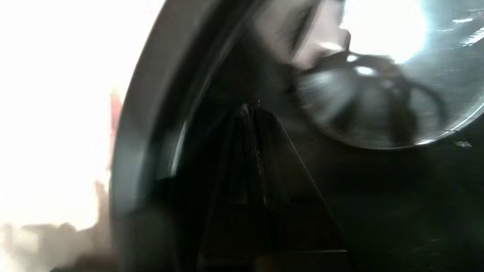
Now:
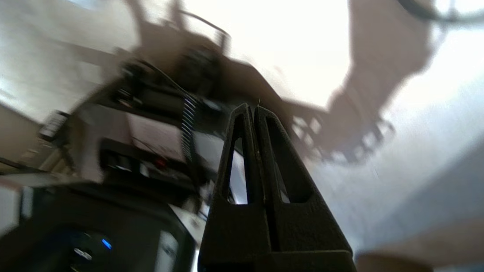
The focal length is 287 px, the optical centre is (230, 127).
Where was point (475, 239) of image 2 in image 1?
out of view
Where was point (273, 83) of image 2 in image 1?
out of view
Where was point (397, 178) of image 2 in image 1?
out of view
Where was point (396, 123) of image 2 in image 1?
out of view
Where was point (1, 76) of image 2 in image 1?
out of view
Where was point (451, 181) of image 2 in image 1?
out of view
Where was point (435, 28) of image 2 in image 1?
out of view
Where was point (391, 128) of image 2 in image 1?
out of view
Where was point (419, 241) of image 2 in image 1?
out of view
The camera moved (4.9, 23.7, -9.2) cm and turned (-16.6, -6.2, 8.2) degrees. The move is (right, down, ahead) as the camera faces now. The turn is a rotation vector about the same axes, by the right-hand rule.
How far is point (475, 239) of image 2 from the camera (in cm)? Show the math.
Same point in image 1: out of view, so can't triangulate
Estimated depth ~ 81.8 cm
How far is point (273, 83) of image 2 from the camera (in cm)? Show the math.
Same point in image 1: out of view, so can't triangulate
Estimated depth ~ 65.0 cm
